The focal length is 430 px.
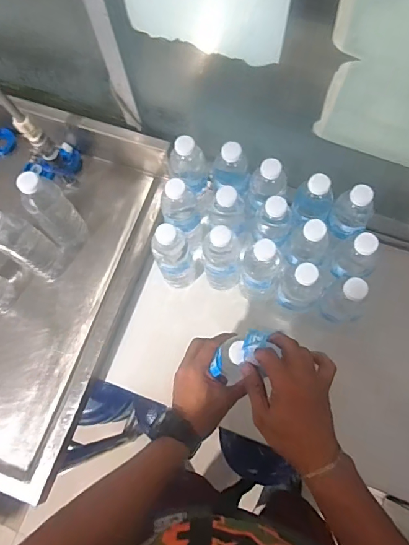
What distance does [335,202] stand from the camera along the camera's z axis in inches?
26.84

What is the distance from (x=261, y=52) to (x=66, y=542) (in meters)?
0.60

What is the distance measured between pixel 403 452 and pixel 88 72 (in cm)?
85.9

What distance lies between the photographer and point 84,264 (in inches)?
31.71

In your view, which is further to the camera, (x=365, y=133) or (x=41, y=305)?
(x=41, y=305)

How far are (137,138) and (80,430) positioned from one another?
3.561 feet

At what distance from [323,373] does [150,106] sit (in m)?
0.52

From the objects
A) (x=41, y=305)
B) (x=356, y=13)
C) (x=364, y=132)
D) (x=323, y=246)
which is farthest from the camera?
(x=41, y=305)

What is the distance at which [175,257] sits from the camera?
0.69 meters

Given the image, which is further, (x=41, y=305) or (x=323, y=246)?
(x=41, y=305)

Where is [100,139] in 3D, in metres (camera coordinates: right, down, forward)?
(-0.205, -0.262, 0.841)

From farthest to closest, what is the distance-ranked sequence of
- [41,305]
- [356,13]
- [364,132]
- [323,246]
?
[41,305] > [323,246] > [364,132] > [356,13]

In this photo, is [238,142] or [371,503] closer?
[371,503]

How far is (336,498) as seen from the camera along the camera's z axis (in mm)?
443

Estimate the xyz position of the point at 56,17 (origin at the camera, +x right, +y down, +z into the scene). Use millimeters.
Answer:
(-246, -425, 711)

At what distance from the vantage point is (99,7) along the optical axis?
543 mm

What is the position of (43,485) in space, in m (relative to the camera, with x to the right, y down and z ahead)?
(-0.255, 0.338, 0.677)

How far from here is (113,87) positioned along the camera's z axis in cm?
67.1

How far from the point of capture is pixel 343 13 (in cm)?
43.8

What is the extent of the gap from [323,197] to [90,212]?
1.442 ft

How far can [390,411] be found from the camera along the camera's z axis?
2.484ft

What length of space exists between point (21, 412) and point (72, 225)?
1.080 feet

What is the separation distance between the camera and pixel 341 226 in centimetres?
68.3
